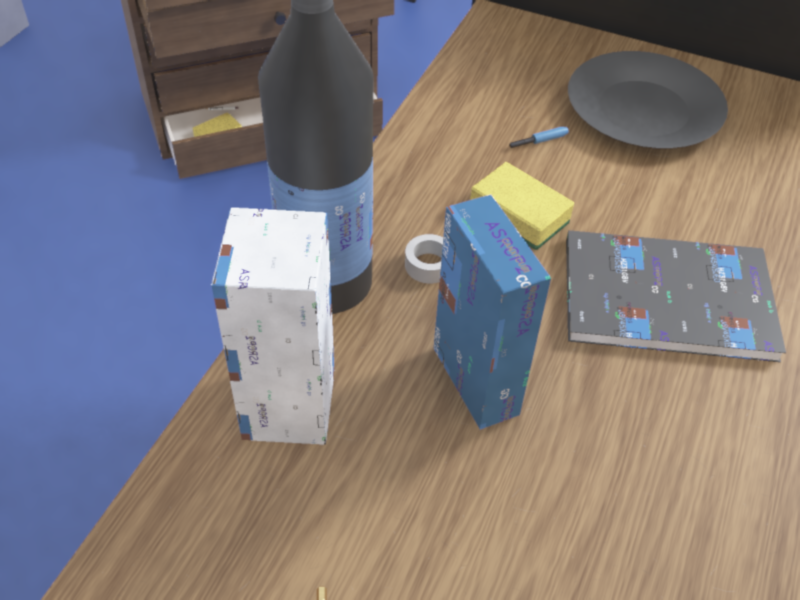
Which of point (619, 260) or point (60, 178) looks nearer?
point (619, 260)

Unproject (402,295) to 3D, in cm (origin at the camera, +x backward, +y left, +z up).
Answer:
(-86.0, -0.2, 0.4)

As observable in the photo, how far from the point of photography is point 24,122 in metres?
2.492

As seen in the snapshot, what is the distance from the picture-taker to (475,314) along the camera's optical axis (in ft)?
2.279

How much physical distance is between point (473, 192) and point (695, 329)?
25.5 centimetres

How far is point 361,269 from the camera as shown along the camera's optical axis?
2.691 ft

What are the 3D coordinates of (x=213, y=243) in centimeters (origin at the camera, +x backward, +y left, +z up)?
(-221.1, 45.4, 13.8)

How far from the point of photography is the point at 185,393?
1.923m

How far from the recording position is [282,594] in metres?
0.667

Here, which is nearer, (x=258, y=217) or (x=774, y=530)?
(x=258, y=217)

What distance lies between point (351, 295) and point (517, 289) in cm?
23.6

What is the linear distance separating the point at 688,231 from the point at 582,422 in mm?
272

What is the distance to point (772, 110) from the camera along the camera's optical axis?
106.3 centimetres

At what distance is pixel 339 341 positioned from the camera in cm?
82.2

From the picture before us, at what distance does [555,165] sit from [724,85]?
269 millimetres

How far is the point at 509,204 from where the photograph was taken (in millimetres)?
903

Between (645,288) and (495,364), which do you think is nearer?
(495,364)
